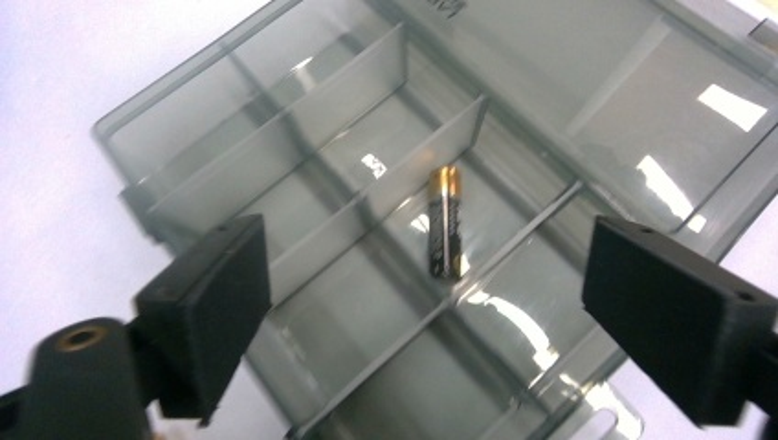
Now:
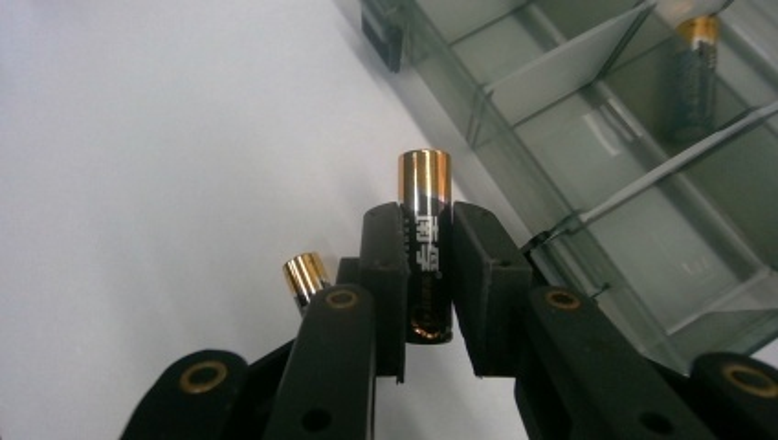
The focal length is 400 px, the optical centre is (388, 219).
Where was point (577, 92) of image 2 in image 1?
[354, 245]
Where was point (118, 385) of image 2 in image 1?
out of view
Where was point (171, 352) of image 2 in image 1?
out of view
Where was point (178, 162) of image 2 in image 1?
out of view
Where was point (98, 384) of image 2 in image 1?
out of view
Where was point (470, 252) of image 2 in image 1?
on the gripper
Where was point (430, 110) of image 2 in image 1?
hidden
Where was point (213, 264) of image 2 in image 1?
out of view
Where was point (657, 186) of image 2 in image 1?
[427, 329]
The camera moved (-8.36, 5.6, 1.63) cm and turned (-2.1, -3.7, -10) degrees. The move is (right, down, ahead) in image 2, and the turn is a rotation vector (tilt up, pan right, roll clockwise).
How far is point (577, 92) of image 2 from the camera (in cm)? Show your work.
Match in image 1: (354, 245)
Lens distortion: small
With the camera's turn undone = (354, 245) rotated by (2.1, 3.7, 10) degrees = (377, 226)
Shift in x = 377 − 577 = -200 px
Pixels from centre = 377 − 388 = -11 px
Depth = (focal length × move right − pixels from centre × move ahead) ÷ shift = (400 × (-8.36) − (-11) × 1.63) ÷ (-200) = (-3344 − (-17.93)) ÷ (-200) = -3326.07 ÷ (-200) = 16.6 cm
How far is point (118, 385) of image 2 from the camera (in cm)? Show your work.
Match in image 1: out of view, so can't triangulate
Estimated depth ≈ 14.9 cm
